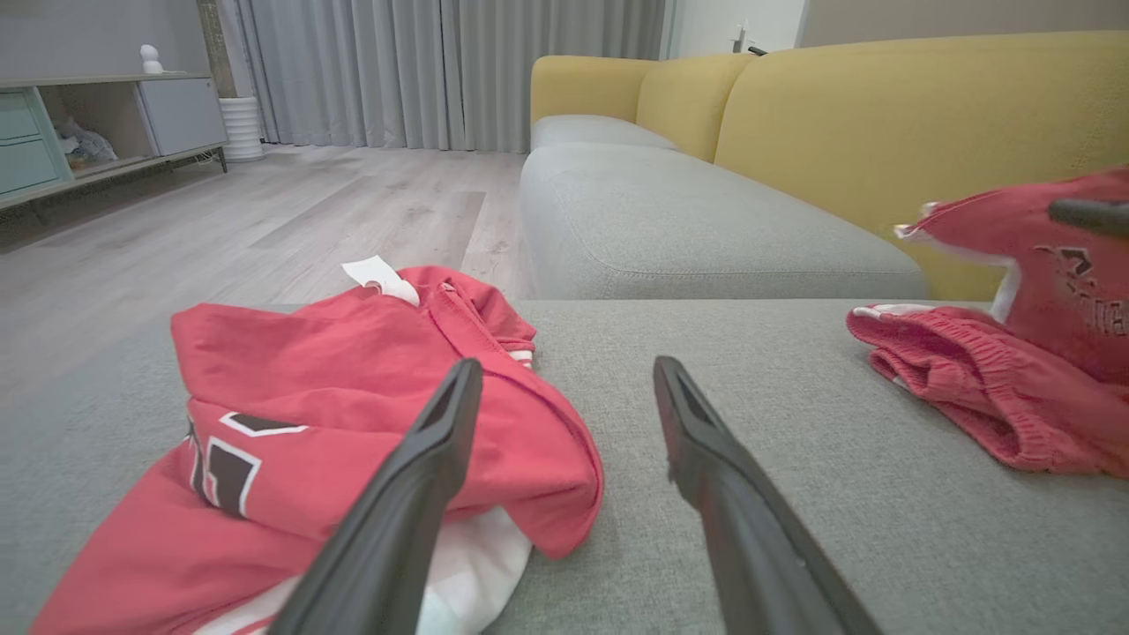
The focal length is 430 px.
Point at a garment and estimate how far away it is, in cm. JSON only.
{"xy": [1044, 417], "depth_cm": 20.7}
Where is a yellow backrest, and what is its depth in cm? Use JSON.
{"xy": [876, 126], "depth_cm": 80.5}
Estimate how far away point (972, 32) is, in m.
0.912
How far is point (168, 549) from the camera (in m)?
0.136
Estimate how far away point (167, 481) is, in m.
0.164
